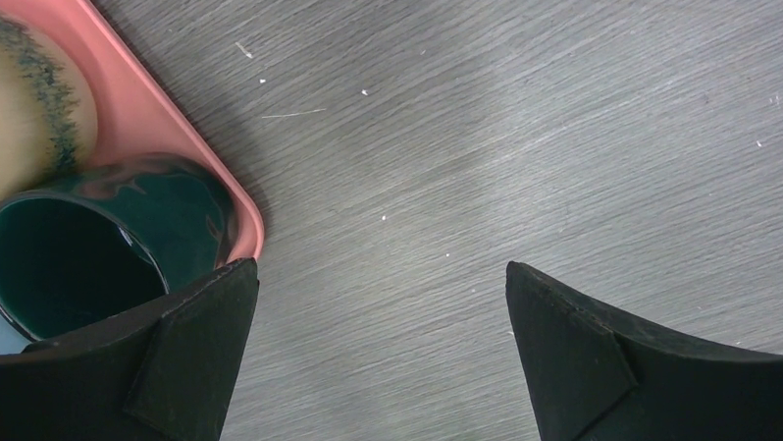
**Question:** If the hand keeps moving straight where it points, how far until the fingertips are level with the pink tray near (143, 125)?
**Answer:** 115 millimetres.

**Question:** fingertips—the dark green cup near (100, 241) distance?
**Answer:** 192 millimetres.

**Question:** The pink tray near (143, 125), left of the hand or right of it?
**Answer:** Left.

